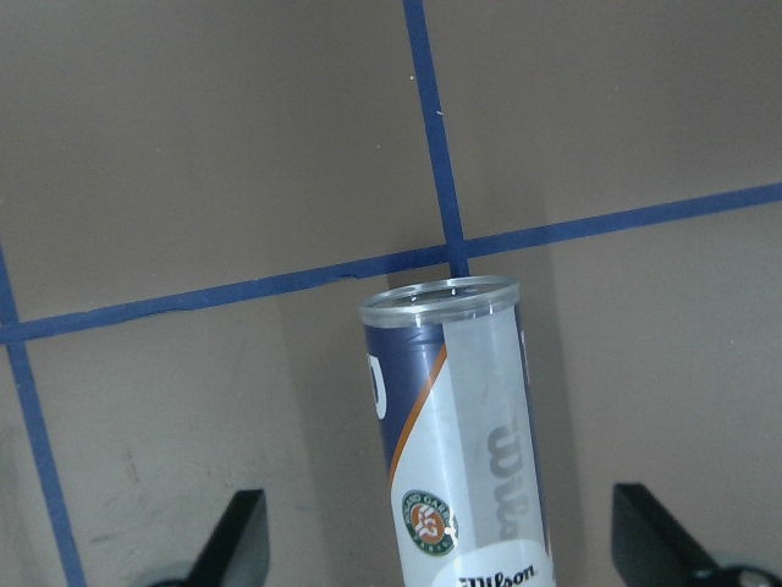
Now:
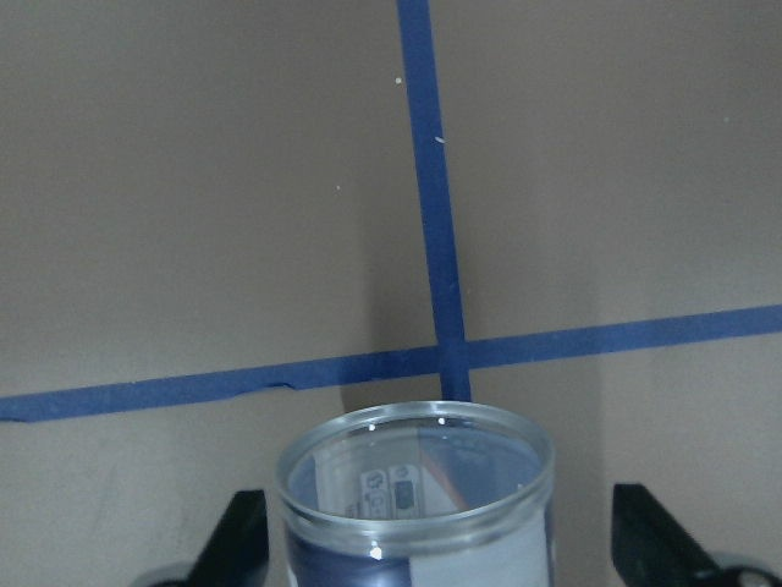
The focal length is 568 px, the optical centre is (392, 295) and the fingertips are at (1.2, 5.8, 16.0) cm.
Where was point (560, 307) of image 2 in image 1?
[522, 214]
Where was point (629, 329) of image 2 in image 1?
[568, 226]
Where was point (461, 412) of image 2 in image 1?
[465, 283]
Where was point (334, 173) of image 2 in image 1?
[374, 137]
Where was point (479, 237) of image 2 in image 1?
[468, 173]
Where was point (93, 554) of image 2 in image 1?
[234, 395]
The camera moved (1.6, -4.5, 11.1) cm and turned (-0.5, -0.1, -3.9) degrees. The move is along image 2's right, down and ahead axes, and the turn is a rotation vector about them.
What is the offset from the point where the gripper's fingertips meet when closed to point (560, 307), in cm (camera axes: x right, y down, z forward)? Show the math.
Same point in image 1: (522, 214)
Lens distortion: small
Without the rotation = (522, 214) rotated by (0.5, 0.1, 3.9) degrees = (529, 218)
Disparity in y = 218 - 307 = -89 px
Pixels from centre = 218 - 295 = -77 px
Depth = (focal length · move down - pixels from centre · move ahead) / disparity = (568 · (-4.5) - (-77) · 11.1) / (-89) = (-2556 - (-854.7)) / (-89) = -1701.3 / (-89) = 19.1 cm
Right of the camera = (x - centre x) · depth / focal length = (560 - 392) · 19.1 / 568 = 5.6 cm
Down from the camera = (y - centre y) · depth / focal length = (307 - 295) · 19.1 / 568 = 0.4 cm
Offset = (right, down, depth) - fingertips = (5.6, 0.4, 19.1) - (1.2, 5.8, 16.0) = (4.4, -5.4, 3.1) cm
Would closing now pinch that exact spot? no
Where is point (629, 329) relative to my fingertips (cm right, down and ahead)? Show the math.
Same point in image 1: (568, 226)
Lens distortion: small
Without the rotation = (568, 226) rotated by (0.5, 0.1, 3.9) degrees = (574, 233)
Disparity in y = 233 - 329 = -96 px
Pixels from centre = 233 - 295 = -62 px
Depth = (focal length · move down - pixels from centre · move ahead) / disparity = (568 · (-4.5) - (-62) · 11.1) / (-96) = (-2556 - (-688.2)) / (-96) = -1867.8 / (-96) = 19.5 cm
Right of the camera = (x - centre x) · depth / focal length = (629 - 392) · 19.5 / 568 = 8.1 cm
Down from the camera = (y - centre y) · depth / focal length = (329 - 295) · 19.5 / 568 = 1.2 cm
Offset = (right, down, depth) - fingertips = (8.1, 1.2, 19.5) - (1.2, 5.8, 16.0) = (6.9, -4.6, 3.5) cm
Would closing now pinch that exact spot? no
